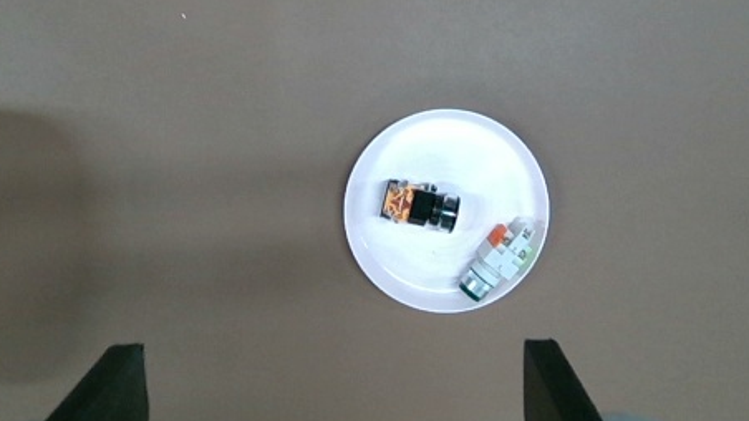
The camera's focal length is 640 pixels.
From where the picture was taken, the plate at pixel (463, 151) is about 58.5 centimetres away.
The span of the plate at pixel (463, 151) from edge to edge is 18.5 centimetres.
